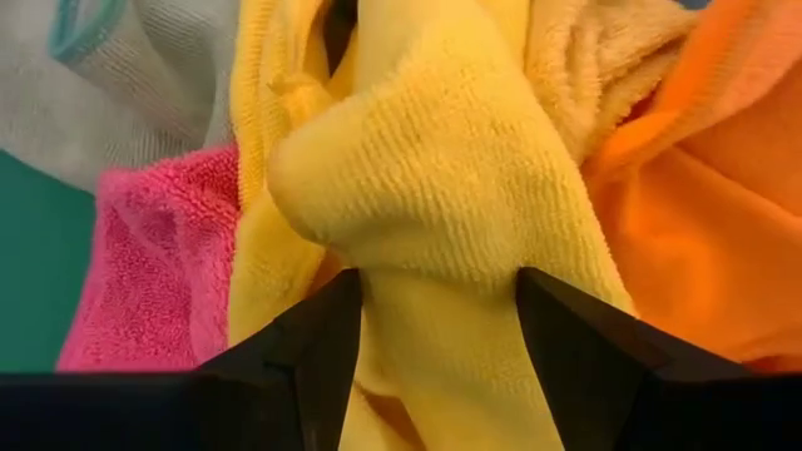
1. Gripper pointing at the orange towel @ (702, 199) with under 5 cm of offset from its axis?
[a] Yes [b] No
b
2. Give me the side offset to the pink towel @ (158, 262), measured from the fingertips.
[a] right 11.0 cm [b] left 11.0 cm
b
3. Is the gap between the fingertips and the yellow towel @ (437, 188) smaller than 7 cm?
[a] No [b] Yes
b
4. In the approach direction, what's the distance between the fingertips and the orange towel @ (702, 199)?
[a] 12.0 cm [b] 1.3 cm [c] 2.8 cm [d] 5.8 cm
d
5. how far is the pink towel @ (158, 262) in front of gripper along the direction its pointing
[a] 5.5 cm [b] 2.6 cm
a
